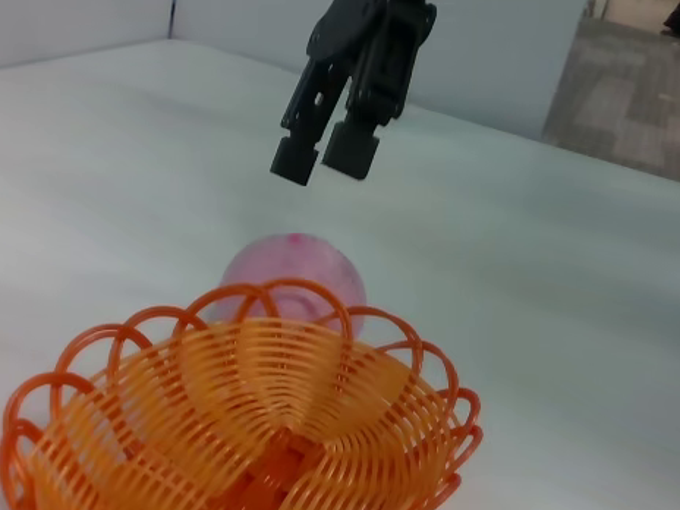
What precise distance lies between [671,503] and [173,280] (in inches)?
3.60

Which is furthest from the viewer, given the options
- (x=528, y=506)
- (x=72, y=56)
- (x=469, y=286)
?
(x=72, y=56)

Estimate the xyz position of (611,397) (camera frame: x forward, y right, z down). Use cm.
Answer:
(15.7, 4.8, 2.5)

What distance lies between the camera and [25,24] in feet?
0.864

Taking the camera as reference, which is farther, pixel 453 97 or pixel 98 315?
pixel 453 97

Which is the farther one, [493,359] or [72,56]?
[72,56]

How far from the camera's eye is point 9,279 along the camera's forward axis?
0.505 feet

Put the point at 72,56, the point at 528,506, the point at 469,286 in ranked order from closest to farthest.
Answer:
the point at 528,506
the point at 469,286
the point at 72,56

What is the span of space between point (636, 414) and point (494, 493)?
0.131ft

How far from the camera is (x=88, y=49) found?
295 millimetres

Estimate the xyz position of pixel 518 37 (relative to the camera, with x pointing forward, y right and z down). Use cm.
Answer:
(31.0, 6.1, -7.5)

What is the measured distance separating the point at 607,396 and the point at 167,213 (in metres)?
0.096

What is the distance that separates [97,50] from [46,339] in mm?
183

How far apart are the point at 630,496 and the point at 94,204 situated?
11.9 centimetres

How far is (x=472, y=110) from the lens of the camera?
12.70 inches

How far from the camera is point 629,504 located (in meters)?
0.130

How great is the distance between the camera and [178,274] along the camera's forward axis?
0.167m

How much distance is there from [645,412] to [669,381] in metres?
0.015

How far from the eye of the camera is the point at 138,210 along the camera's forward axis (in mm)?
189

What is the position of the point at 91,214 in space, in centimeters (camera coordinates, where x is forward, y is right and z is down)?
(18.3, -5.1, -0.8)

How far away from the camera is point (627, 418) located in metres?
0.151

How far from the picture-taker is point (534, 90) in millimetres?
316
